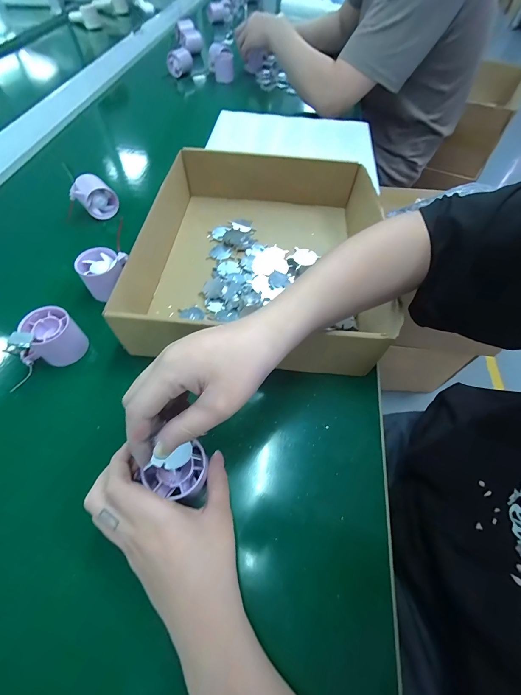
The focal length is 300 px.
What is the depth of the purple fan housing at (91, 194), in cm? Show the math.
Edges: (74, 180), (116, 213)
True size ≈ 9.3 cm
Size in pixels = √((116 − 74)² + (213 − 180)²) = 53 px
Depth = focal length × true size / size in pixels = 300 × 9.3 / 53 = 52.6 cm
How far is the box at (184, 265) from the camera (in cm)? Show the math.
Edges: (102, 313), (403, 313)
True size ≈ 42.2 cm
Size in pixels = 403 − 102 = 301 px
Depth = focal length × true size / size in pixels = 300 × 42.2 / 301 = 42.1 cm
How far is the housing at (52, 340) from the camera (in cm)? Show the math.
Edges: (17, 331), (83, 331)
True size ≈ 8.0 cm
Size in pixels = 83 − 17 = 66 px
Depth = focal length × true size / size in pixels = 300 × 8.0 / 66 = 36.4 cm
